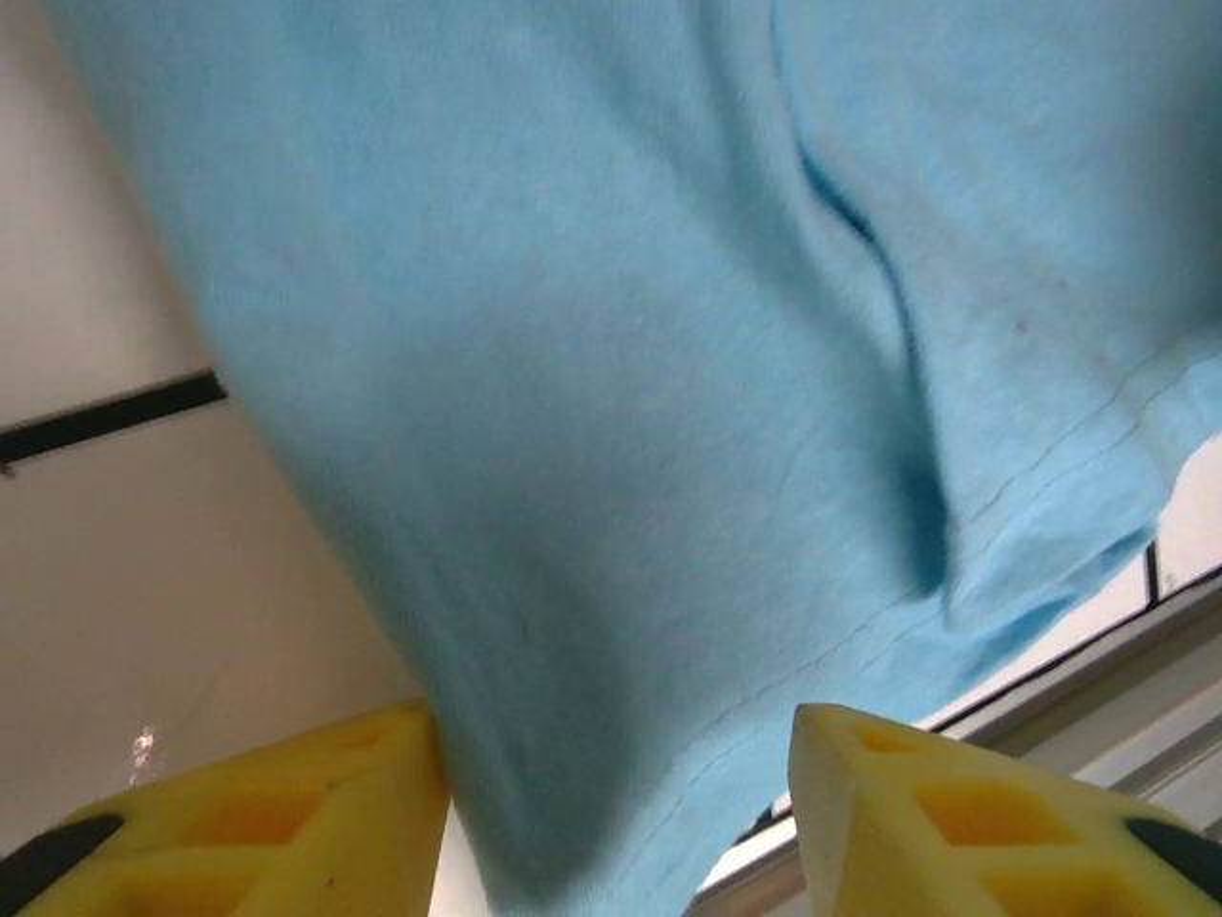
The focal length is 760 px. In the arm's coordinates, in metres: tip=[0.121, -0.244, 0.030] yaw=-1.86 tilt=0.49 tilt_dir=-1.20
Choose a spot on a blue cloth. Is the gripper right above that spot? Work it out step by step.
Blue cloth: at (718, 363)
Spot straight below the gripper: (572, 681)
Offset right in the image ≈ 0.023 m
Offset up in the image ≈ 0.045 m
Image right, in the arm's axes = (cos(yaw), sin(yaw)) = (cos(-1.86), sin(-1.86)) = (-0.285, -0.958)
Image up, in the arm's axes = (-sin(yaw), cos(yaw)) = (0.958, -0.285)
Move = offset right × image right + offset up × image up = 0.023 × (-0.285, -0.958) + 0.045 × (0.958, -0.285) = (0.037, -0.035) m
New position = tip + move = (0.121, -0.244) + (0.037, -0.035) = (0.158, -0.279) m
Distance to move = √(0.037² + (-0.035)²) = 0.051 m
Lined up (within 0.02 m)? 0.051 ≥ 0.02, so no
